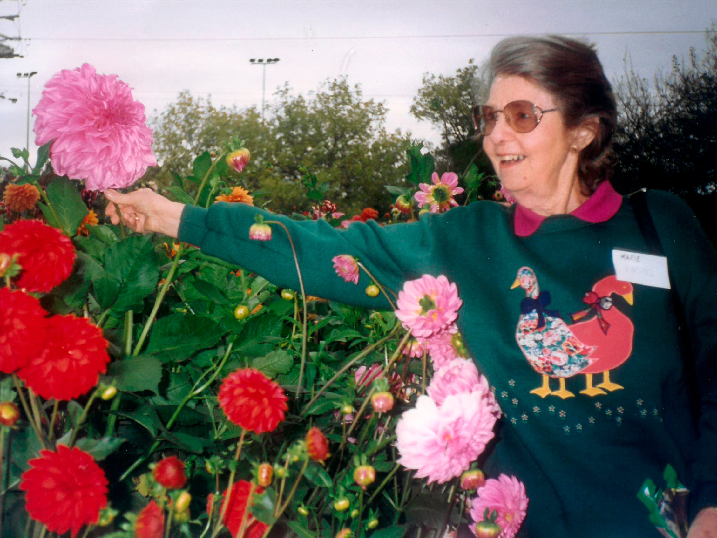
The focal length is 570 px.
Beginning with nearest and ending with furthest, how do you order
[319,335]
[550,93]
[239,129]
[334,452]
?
[334,452] → [550,93] → [319,335] → [239,129]

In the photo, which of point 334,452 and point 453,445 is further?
point 334,452

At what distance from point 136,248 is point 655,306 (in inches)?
27.5

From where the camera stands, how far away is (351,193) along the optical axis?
20.2ft

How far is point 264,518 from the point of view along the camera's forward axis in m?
0.51

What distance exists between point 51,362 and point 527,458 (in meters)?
0.67

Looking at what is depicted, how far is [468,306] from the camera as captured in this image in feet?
2.83

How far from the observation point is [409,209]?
4.59 ft

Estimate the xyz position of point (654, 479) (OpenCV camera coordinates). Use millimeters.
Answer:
(417, 297, 808)

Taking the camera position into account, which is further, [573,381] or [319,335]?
[319,335]

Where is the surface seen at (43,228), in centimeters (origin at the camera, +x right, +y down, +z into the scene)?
(-30, -4, 54)

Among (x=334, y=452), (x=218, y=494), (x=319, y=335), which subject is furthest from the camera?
(x=319, y=335)

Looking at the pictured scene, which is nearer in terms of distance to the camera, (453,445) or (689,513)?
(453,445)

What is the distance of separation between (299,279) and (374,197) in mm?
4594

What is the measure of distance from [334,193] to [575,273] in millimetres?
5155

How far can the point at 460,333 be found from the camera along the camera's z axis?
85 centimetres

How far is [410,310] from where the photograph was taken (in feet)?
2.33

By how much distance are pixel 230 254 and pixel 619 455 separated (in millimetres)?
611

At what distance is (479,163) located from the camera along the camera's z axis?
5.81 ft

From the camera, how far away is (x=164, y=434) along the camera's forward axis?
0.66 m

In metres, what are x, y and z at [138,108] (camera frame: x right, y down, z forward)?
(-0.26, -0.19, 0.68)

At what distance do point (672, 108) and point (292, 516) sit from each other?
1.58m

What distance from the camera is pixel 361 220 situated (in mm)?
1449
